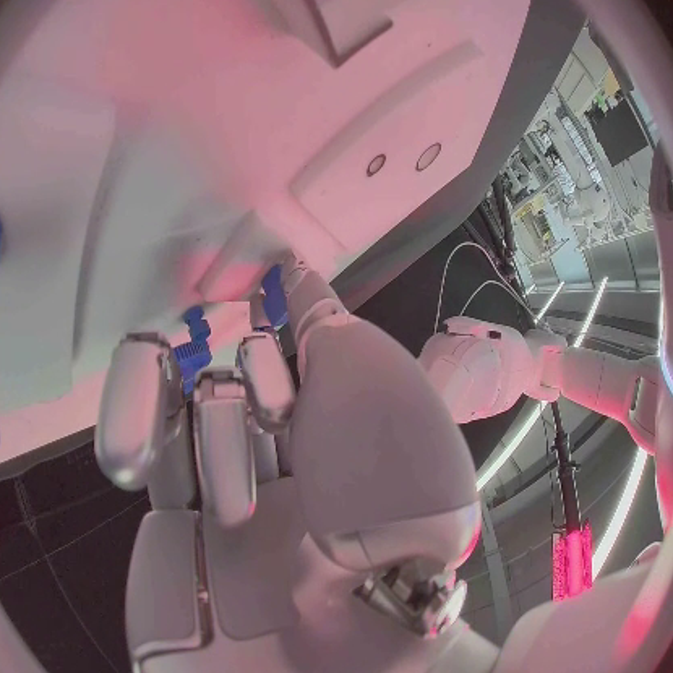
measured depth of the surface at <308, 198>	0.096 m
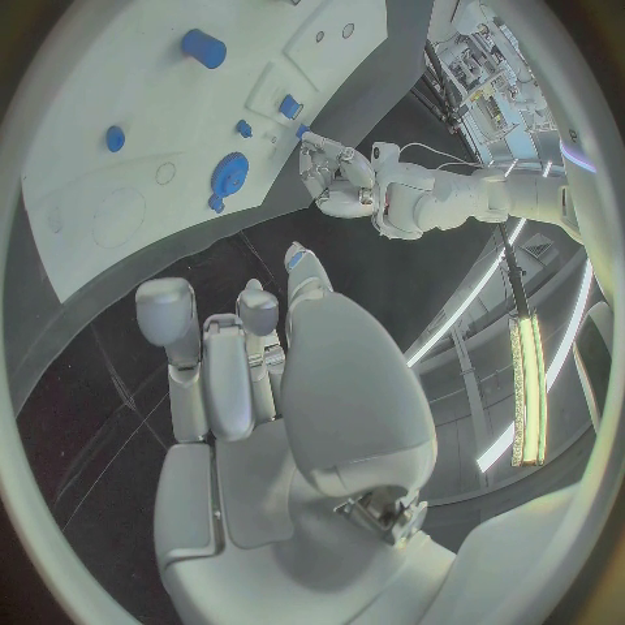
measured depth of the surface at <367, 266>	1.034 m
